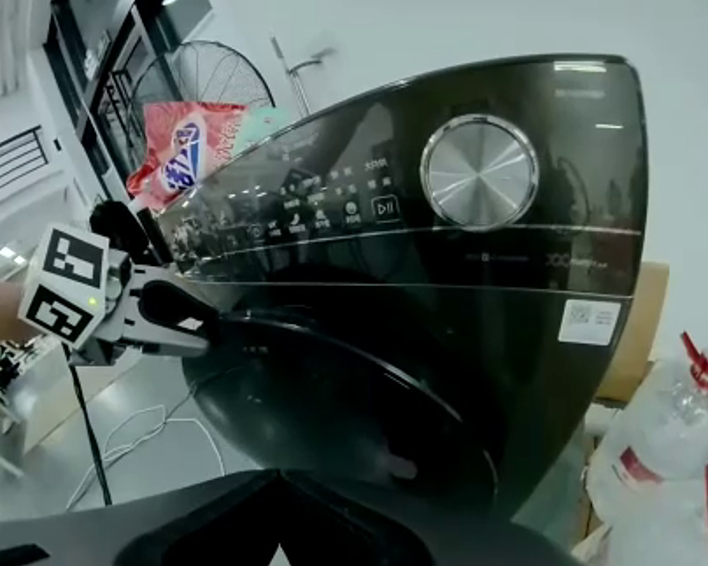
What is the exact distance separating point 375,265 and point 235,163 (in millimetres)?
165

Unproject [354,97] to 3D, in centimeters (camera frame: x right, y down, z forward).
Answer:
(0.6, -12.4, 16.8)

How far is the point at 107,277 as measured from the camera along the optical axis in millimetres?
178

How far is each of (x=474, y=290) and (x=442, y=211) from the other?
0.208 ft

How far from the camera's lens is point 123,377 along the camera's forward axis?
4.656ft

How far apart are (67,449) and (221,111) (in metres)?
2.019

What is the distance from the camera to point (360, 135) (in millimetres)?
177

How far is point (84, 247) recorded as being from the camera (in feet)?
0.520

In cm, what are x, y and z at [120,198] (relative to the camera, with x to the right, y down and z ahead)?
(-289.8, -127.4, 258.2)

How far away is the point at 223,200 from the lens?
0.875 ft

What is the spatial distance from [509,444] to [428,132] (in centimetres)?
27.3

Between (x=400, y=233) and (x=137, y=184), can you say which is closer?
(x=400, y=233)

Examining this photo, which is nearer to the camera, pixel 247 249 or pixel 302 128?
pixel 302 128

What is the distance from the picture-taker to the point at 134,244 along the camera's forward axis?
7.834ft

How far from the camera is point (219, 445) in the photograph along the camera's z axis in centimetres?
83.7

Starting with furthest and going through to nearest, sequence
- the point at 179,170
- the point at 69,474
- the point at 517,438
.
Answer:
the point at 69,474
the point at 179,170
the point at 517,438

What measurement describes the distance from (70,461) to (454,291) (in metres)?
1.971

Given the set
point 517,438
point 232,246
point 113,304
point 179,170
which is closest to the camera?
point 113,304

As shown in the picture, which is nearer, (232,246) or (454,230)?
(454,230)

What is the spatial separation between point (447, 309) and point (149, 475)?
1.310 metres

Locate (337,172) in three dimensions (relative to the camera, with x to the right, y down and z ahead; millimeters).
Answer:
(-10, -82, 195)

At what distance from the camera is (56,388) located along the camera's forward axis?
1.419 m

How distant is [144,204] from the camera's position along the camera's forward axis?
361mm
